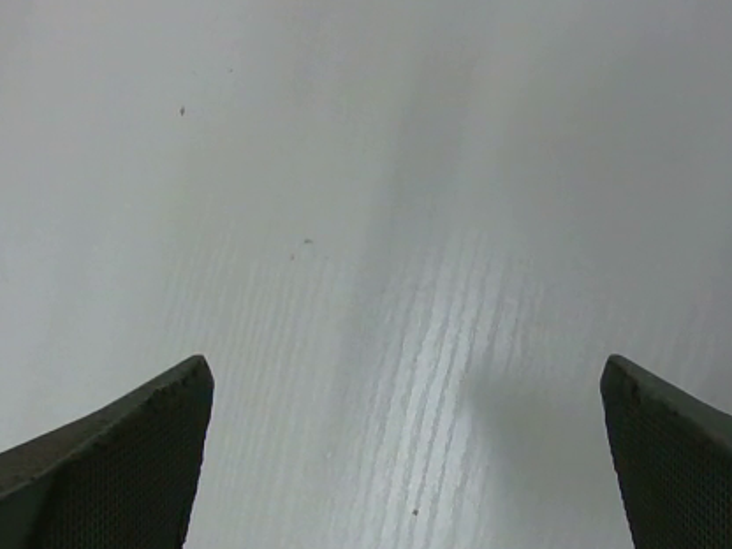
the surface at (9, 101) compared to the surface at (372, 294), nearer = surface at (372, 294)
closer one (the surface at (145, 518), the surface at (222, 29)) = surface at (145, 518)
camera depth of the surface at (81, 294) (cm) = 29.0
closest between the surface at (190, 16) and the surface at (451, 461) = surface at (451, 461)
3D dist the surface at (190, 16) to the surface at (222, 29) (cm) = 1.8
